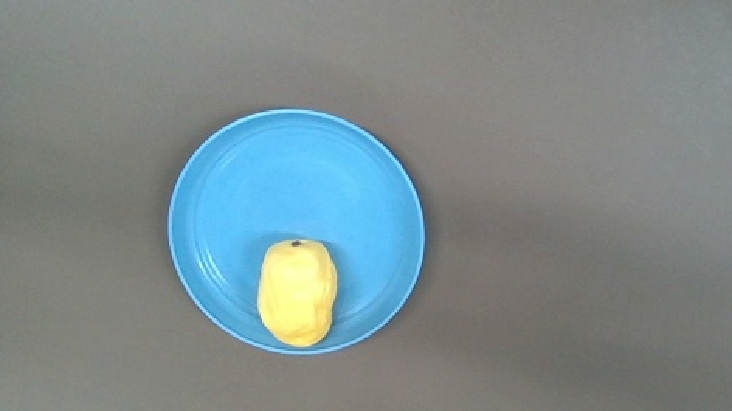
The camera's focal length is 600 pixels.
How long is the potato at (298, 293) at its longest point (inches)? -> 3.3 in
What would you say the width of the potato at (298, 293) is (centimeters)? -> 5.7 cm
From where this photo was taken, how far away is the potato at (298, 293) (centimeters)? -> 44.8 cm
